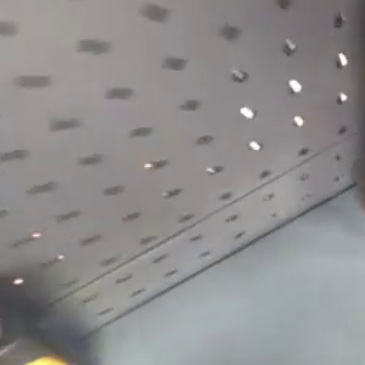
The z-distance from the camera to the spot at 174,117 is 19.9 centimeters.
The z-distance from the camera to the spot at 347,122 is 25.7 centimeters.
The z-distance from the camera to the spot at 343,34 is 20.8 centimeters.
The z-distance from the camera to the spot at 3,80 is 15.1 centimeters.
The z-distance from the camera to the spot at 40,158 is 18.2 centimeters.
